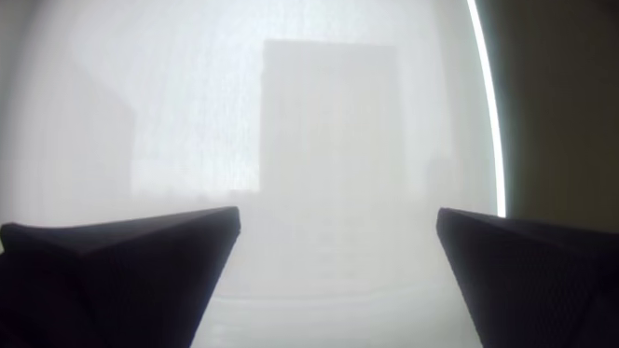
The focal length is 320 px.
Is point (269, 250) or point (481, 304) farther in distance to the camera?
point (269, 250)

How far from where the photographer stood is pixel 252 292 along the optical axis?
0.644 m

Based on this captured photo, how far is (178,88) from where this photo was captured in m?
0.661

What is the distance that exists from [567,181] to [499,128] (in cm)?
31.7

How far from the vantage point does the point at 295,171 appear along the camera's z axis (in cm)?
67.7

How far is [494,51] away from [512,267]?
891mm

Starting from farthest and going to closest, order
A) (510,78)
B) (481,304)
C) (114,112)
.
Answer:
1. (510,78)
2. (114,112)
3. (481,304)

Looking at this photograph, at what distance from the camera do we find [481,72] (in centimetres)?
73.0

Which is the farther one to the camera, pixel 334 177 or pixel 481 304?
pixel 334 177

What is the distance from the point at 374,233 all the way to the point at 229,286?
13.04 inches

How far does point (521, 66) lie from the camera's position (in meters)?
0.741

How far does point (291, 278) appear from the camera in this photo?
25.80 inches

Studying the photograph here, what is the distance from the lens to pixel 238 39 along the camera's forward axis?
0.680 m

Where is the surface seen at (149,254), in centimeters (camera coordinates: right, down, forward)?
(-3.4, 1.8, 6.1)

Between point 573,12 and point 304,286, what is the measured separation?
4.418 ft

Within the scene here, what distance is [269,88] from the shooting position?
0.679 meters

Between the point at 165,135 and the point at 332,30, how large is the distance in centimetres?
45.5

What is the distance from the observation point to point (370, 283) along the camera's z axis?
0.667 metres

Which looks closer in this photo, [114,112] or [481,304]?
[481,304]

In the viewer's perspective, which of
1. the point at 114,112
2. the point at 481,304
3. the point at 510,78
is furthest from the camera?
the point at 510,78

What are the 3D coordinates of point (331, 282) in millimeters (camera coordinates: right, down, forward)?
(43, 234, 661)

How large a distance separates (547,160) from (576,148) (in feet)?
0.537

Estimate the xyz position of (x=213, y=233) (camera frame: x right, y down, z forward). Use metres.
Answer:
(-0.027, 0.017, 0.086)
